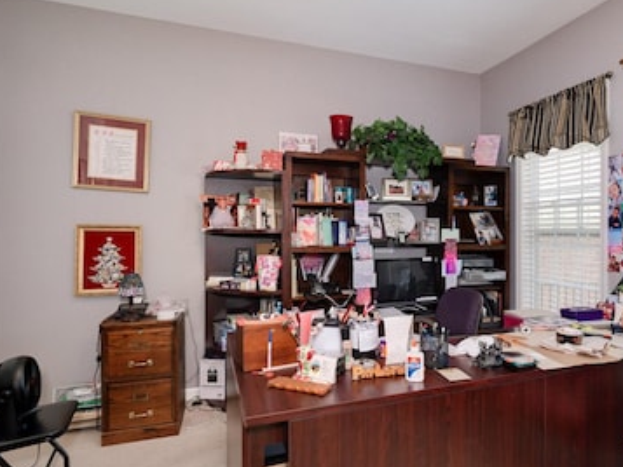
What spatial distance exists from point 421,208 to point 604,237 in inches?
62.5

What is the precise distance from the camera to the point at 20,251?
3.41 m

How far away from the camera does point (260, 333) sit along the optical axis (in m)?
1.79

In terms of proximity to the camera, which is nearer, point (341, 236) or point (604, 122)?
point (604, 122)

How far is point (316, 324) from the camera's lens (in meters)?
1.75

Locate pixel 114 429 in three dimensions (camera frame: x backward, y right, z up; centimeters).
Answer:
(-302, -119, -124)

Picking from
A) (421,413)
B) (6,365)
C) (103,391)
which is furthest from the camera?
(103,391)

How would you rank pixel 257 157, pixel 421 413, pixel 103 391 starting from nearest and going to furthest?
pixel 421 413, pixel 103 391, pixel 257 157

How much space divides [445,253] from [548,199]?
950 mm

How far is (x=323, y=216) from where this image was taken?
3.40 meters

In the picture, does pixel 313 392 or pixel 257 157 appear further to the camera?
pixel 257 157

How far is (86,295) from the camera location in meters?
3.47

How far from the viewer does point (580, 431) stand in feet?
5.42

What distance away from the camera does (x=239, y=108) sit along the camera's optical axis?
365 cm

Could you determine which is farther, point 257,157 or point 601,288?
point 257,157

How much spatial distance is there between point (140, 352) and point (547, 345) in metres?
2.46

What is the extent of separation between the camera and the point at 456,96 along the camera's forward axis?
13.3ft

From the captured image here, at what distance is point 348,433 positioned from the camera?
1403 millimetres

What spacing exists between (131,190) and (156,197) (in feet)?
0.54

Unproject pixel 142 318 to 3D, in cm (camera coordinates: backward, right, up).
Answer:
(-319, -108, -57)

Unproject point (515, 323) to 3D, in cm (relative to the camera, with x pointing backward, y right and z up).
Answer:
(-282, 144, -63)

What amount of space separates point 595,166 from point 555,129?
42 cm

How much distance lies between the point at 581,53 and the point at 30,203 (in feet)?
13.1
